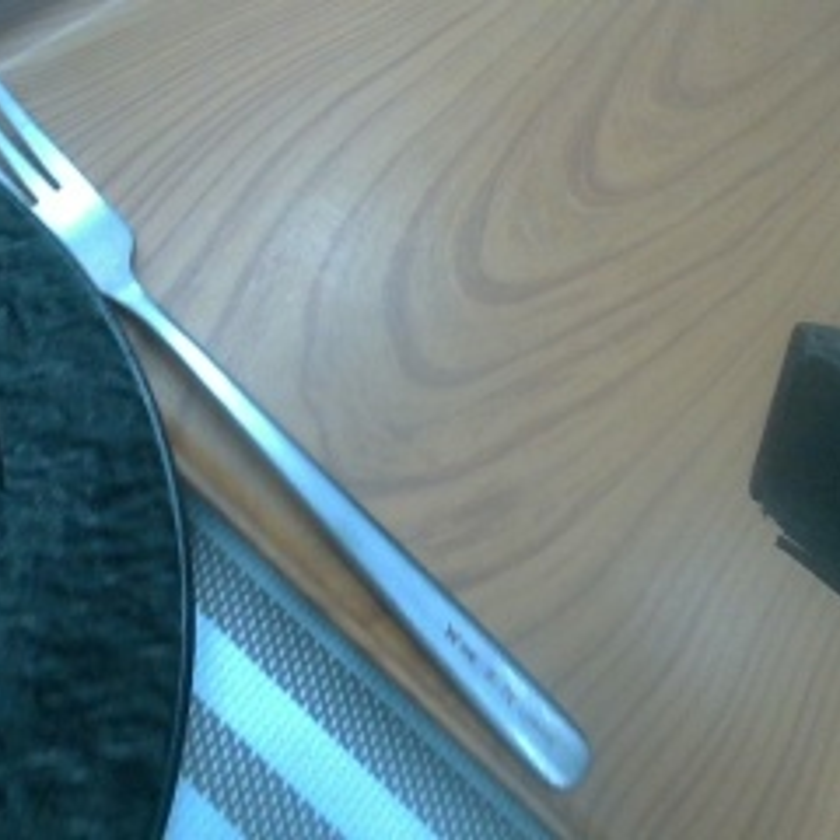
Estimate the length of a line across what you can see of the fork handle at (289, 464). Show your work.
Physical size ≈ 12.8 cm
Opposite edges: (129, 292), (580, 775)
Size in the image = sqrt((580 - 129)^2 + (775 - 292)^2) = 661 px
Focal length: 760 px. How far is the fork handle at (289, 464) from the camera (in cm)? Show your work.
Depth = focal length * physical size / size in the image = 760 * 12.8 / 661 = 14.7 cm
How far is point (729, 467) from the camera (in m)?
0.176
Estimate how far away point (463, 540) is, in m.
0.156
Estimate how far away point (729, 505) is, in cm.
17.3
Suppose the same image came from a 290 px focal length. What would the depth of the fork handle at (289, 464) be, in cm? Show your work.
Depth = focal length * physical size / size in the image = 290 * 12.8 / 661 = 5.6 cm
